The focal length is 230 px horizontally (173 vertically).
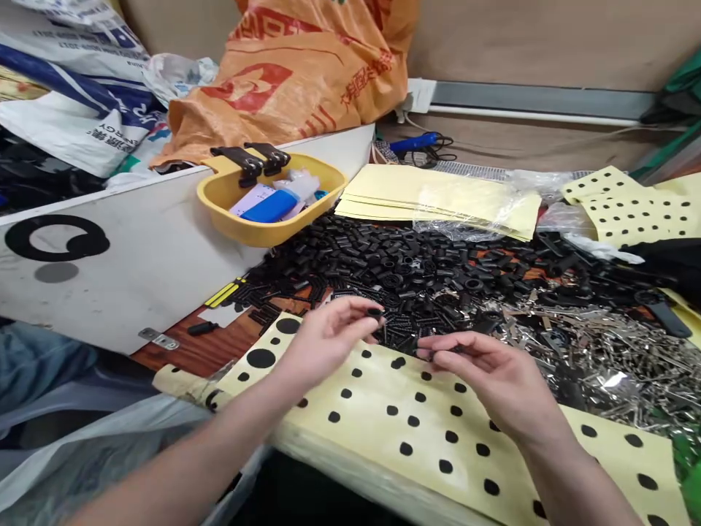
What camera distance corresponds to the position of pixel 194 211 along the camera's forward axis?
0.979 ft

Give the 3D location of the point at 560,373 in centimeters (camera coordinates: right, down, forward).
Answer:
(27.9, 19.5, 30.3)

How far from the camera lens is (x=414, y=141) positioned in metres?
0.689

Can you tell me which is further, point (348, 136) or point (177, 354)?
point (348, 136)

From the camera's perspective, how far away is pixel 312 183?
0.376 meters

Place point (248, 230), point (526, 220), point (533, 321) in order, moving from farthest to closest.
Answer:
point (526, 220) → point (533, 321) → point (248, 230)

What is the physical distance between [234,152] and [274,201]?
0.369ft

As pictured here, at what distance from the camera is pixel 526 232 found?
51.0 centimetres

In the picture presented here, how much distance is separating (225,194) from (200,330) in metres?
0.264

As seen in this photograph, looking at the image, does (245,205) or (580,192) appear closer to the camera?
(245,205)

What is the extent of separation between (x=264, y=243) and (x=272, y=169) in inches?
6.45

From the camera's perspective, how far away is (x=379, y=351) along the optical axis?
1.054ft

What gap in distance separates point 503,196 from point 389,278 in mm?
369

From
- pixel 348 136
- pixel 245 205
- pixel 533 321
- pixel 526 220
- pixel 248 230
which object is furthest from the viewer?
pixel 348 136

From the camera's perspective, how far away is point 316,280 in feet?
1.468

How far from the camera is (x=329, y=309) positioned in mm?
231

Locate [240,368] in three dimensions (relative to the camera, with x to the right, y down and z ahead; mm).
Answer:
(-144, 182, 308)

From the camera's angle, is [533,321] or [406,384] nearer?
[406,384]

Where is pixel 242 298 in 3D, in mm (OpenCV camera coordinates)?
(-189, 83, 409)

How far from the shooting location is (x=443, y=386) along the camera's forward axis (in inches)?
11.62

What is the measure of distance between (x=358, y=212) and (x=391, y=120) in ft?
1.633

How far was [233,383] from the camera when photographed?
0.293 metres

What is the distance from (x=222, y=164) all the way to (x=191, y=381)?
0.359 meters
